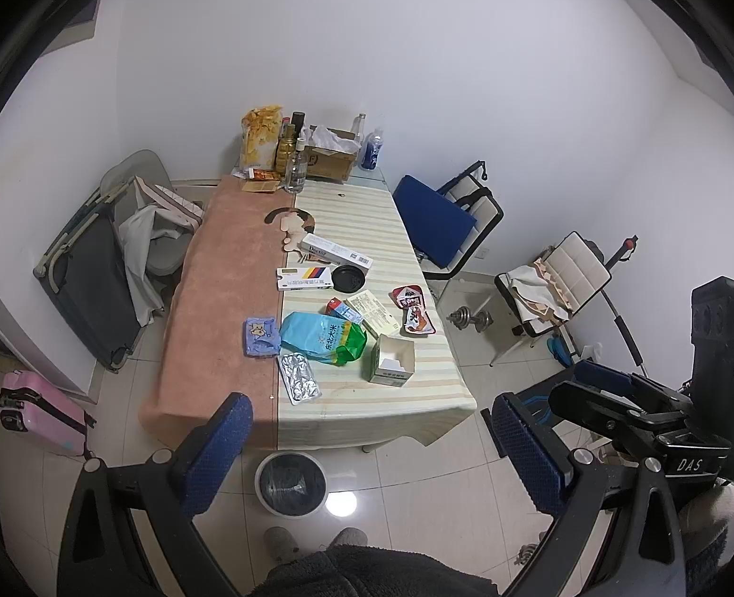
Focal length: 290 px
Tell me the depth offset from point column 228, row 285 to point column 154, row 347.
(A) 75 centimeters (B) 30 centimeters (C) 48 centimeters (D) 19 centimeters
Answer: (C) 48 centimeters
Tell me the depth offset from point column 321, row 395 to point column 205, row 141.
(A) 50 centimeters (B) 29 centimeters
Answer: (A) 50 centimeters
Tell me the depth offset from point column 606, row 425 to point column 463, row 502.
(A) 100 centimeters (B) 173 centimeters
Answer: (A) 100 centimeters
Say the depth of point column 409, row 548.
(A) 90 centimeters (B) 57 centimeters
Answer: (A) 90 centimeters
Please give distance of point column 205, row 141 from point column 228, row 285.
(A) 65 centimeters (B) 46 centimeters (C) 91 centimeters (D) 128 centimeters
Answer: (C) 91 centimeters
